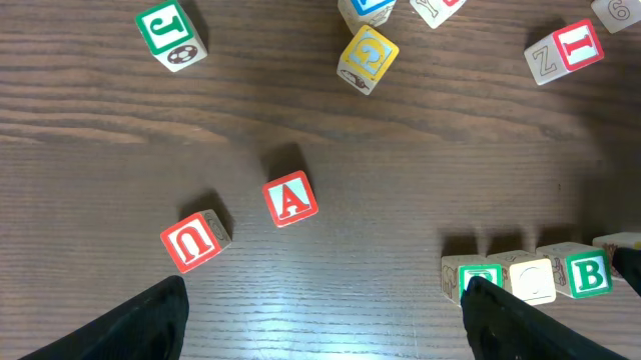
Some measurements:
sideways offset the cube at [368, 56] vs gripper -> Approximately 1.2 in to the right.
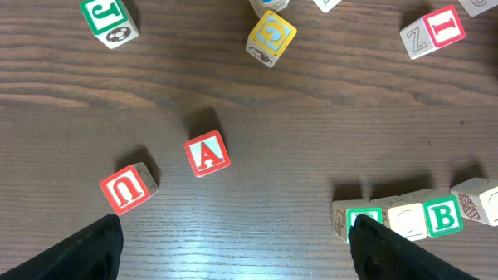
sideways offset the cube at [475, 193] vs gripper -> Approximately 8.2 in to the right.
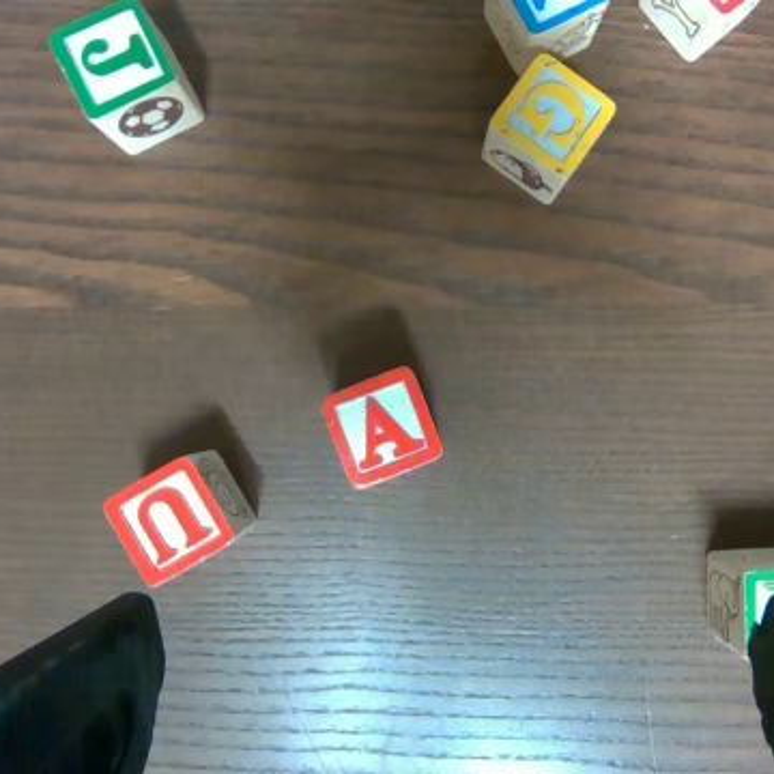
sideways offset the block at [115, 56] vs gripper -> Approximately 4.0 in to the left.
